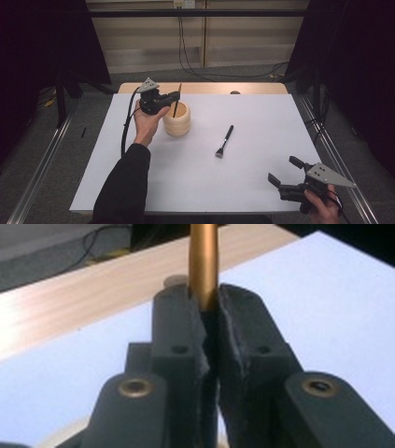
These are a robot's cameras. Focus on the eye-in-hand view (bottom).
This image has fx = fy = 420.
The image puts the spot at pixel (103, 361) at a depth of 31 cm.
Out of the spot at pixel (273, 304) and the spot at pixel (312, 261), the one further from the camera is the spot at pixel (312, 261).
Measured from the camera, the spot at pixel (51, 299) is 39 cm away.
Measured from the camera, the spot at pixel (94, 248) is 179 cm away.
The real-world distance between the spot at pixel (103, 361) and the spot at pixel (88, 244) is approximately 161 cm.
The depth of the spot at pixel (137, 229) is 142 cm.
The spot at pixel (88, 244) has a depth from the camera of 181 cm.
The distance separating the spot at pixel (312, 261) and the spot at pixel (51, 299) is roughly 31 cm.
